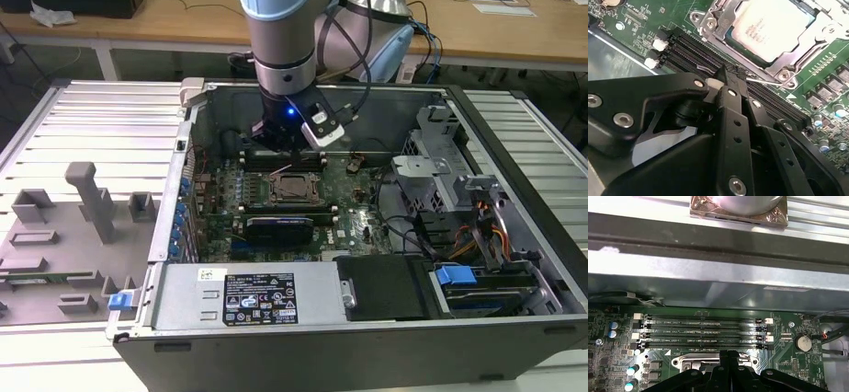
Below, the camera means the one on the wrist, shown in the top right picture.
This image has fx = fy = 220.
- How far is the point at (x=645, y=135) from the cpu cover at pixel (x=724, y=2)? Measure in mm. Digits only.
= 106
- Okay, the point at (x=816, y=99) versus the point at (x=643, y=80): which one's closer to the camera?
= point at (x=643, y=80)
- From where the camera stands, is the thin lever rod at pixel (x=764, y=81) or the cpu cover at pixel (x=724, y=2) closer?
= cpu cover
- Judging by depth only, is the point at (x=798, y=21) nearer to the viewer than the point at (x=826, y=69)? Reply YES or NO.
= YES
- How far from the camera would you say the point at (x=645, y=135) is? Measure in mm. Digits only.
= 93
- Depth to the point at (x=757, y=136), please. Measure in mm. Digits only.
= 103
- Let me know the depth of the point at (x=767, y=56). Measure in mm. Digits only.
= 167
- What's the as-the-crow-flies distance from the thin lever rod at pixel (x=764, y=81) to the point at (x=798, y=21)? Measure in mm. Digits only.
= 57
